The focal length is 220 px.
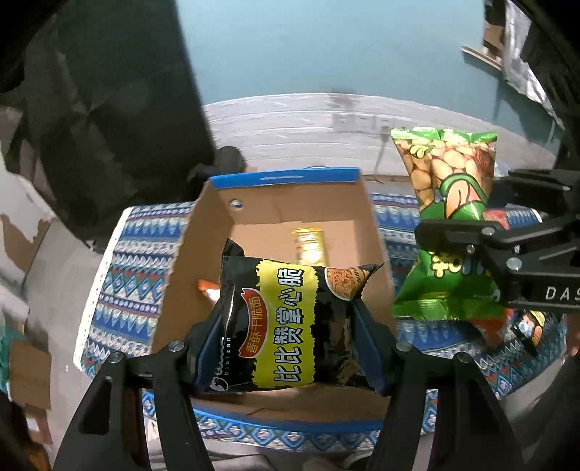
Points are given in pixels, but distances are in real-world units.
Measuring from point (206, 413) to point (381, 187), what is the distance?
101.9 cm

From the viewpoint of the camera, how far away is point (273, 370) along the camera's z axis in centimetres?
8.8

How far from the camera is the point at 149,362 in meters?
0.065

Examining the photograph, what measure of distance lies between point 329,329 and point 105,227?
0.756m

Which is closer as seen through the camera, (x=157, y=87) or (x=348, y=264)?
(x=348, y=264)

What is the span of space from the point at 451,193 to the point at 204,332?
0.137 m

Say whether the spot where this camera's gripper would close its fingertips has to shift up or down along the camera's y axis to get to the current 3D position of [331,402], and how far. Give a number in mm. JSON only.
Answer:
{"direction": "down", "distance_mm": 156}

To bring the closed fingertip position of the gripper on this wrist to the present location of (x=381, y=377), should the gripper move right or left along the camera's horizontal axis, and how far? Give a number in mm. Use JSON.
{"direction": "right", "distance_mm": 33}

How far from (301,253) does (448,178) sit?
0.757 ft

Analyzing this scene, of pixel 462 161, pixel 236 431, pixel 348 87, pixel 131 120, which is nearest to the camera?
pixel 462 161

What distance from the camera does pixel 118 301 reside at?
32.4cm

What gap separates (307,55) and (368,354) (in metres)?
0.823

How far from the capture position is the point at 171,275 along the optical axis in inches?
8.55

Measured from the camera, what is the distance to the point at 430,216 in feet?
0.366

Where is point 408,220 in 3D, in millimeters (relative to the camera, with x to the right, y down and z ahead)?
(216, -43, 358)

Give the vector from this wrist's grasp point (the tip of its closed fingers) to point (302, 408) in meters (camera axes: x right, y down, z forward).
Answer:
(0.017, 0.163, 0.084)

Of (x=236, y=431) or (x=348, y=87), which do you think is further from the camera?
(x=348, y=87)

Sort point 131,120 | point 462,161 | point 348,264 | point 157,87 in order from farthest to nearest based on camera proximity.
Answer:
1. point 157,87
2. point 131,120
3. point 348,264
4. point 462,161

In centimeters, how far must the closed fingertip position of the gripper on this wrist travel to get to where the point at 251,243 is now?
25.0

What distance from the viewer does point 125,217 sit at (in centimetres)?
42.9

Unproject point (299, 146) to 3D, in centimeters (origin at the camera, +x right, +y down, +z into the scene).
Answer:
(4.6, -40.7, 86.6)

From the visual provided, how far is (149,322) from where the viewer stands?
12.10 inches

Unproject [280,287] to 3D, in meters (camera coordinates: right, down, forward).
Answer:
(-0.004, 0.020, 0.102)

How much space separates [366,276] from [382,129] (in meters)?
0.862

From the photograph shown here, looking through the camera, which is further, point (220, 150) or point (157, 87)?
point (220, 150)

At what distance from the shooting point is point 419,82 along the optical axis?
1.811ft

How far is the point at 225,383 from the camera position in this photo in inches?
3.32
